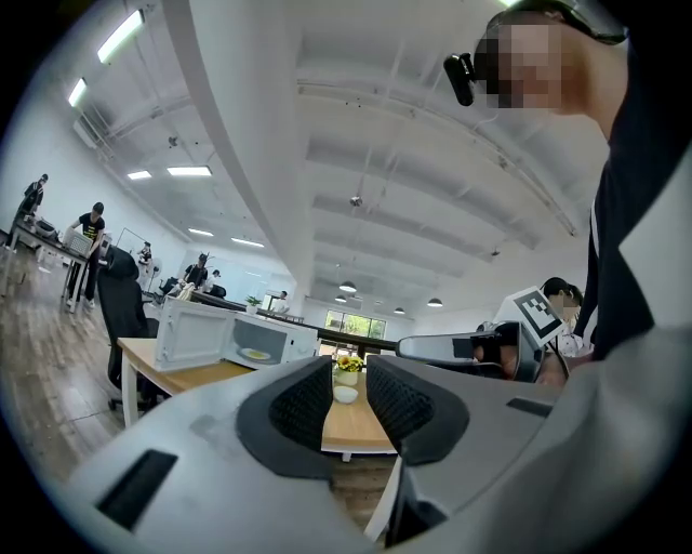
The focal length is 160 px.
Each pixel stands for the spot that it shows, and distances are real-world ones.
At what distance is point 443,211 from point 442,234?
2.992ft

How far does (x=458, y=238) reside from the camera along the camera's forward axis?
12.149 feet

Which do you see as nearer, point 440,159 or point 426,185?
point 440,159

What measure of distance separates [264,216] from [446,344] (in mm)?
2350

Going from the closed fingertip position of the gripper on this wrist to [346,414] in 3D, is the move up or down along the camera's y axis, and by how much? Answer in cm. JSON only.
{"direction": "down", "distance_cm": 43.9}

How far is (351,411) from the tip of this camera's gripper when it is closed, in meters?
0.602

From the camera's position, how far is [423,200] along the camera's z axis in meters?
2.911

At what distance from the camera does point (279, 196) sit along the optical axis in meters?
2.137

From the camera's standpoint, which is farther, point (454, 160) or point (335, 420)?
point (454, 160)

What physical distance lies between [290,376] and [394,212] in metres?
3.822

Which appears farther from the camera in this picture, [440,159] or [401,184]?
[401,184]

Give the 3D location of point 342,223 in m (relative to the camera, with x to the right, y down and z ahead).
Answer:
(-0.147, -1.362, 4.042)

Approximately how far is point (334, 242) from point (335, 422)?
457.4 cm

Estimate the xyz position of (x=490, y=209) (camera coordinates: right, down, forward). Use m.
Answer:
(2.877, -1.365, 2.542)

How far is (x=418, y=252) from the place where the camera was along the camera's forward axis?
4494 mm

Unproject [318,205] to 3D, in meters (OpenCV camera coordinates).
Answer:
(-0.686, -1.668, 3.579)

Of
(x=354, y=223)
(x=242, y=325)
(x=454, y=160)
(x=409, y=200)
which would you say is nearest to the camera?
(x=242, y=325)

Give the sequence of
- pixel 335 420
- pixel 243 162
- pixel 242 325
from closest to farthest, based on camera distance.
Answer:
1. pixel 335 420
2. pixel 242 325
3. pixel 243 162

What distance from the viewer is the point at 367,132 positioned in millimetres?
1906

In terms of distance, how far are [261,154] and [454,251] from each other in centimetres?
475.3

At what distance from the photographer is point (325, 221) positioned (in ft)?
13.404

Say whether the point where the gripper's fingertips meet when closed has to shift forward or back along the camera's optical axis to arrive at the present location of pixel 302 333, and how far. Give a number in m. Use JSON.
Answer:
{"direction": "forward", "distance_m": 0.596}

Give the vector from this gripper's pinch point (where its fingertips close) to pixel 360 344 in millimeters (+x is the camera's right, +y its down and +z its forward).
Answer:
(87, 462, 1071)

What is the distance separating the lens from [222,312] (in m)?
0.606

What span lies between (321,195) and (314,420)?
3865 millimetres

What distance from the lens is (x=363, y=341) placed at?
116.9 cm

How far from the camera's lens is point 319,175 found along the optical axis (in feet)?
9.310
